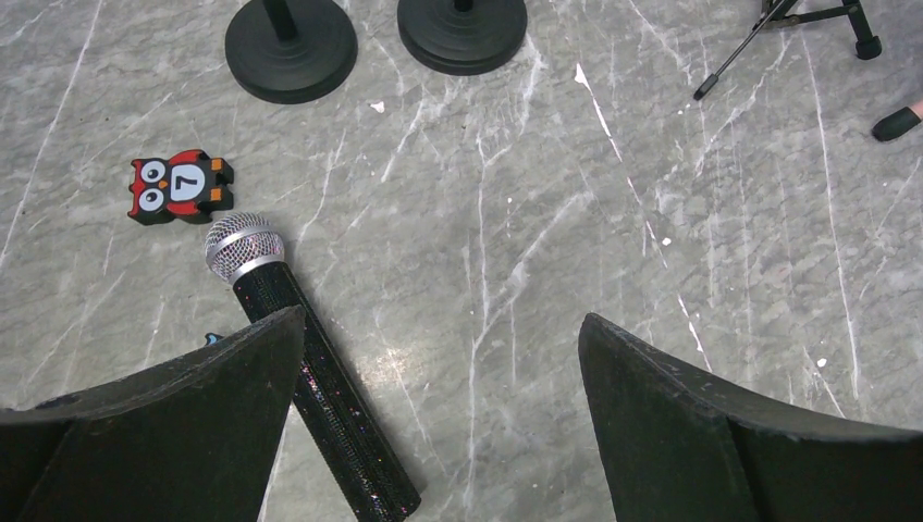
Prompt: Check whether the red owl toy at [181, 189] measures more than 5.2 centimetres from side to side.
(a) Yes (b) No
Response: (a) Yes

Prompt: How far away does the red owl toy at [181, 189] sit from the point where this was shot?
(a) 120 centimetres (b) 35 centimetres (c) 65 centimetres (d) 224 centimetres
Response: (b) 35 centimetres

